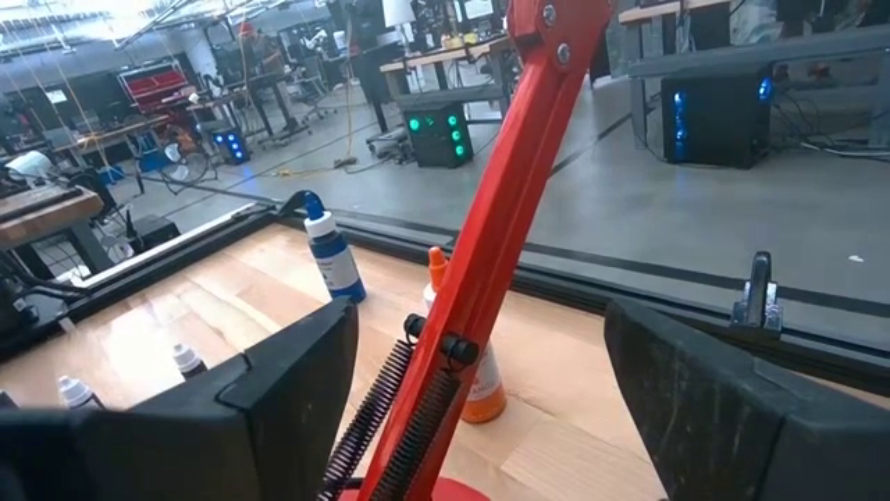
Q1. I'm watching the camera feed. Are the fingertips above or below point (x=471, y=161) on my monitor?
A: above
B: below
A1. B

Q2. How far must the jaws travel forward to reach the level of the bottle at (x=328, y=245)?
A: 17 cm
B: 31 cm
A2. B

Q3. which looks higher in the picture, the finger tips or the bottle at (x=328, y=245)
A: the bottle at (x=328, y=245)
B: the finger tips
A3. A

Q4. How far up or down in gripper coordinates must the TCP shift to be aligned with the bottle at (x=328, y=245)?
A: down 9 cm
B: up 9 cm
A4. A

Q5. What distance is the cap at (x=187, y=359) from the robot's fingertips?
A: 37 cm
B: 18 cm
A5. A

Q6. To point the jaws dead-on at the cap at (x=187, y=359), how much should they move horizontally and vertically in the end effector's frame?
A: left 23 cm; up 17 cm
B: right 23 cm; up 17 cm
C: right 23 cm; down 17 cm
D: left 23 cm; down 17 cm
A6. D

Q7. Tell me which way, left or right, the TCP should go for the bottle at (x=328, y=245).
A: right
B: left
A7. B

